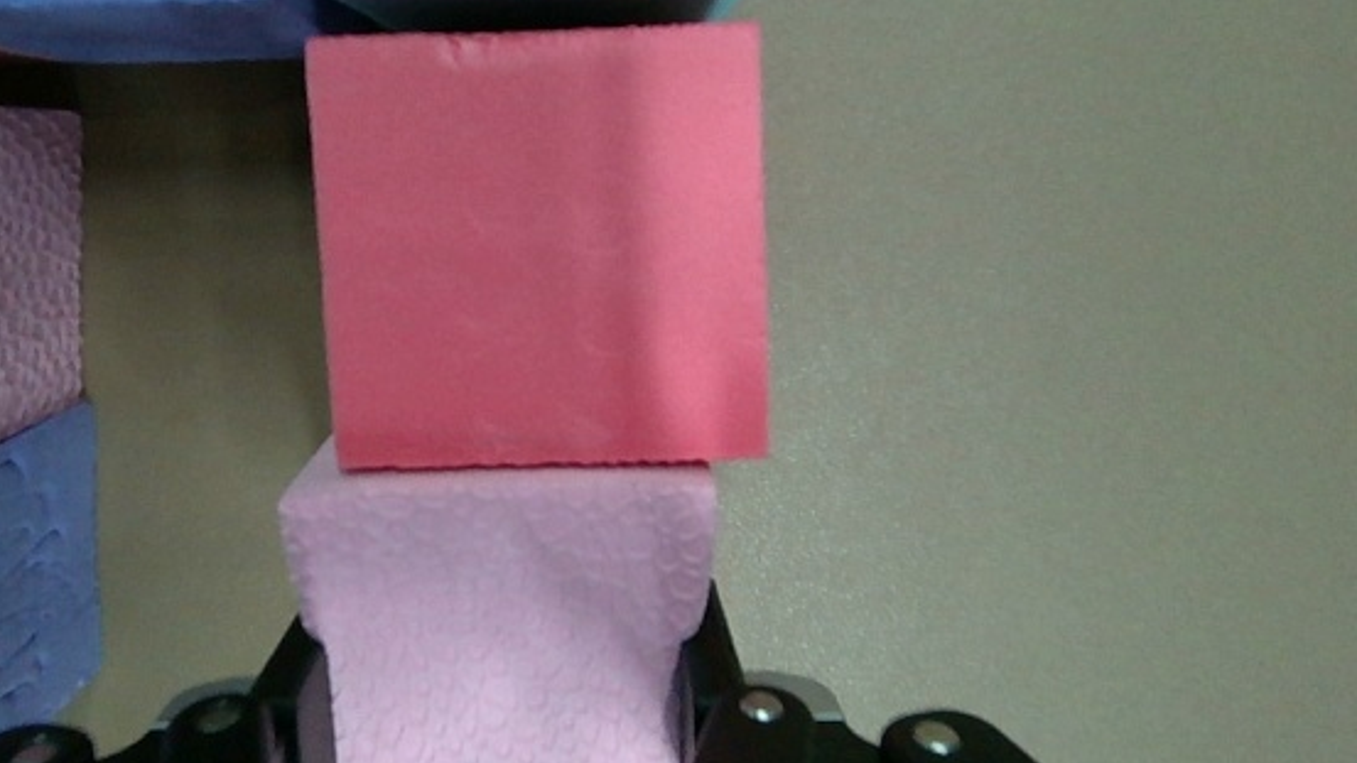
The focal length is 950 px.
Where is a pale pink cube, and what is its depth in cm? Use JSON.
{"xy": [499, 653], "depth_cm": 13.0}
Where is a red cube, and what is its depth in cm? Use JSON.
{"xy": [543, 244], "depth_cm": 12.7}
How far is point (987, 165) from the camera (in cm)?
18.5
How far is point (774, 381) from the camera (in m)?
0.191
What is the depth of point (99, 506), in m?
0.195
